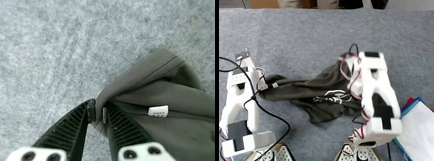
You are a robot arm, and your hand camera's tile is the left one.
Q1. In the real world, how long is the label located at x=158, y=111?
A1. 1.8cm

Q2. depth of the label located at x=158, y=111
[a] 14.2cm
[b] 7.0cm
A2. [a]

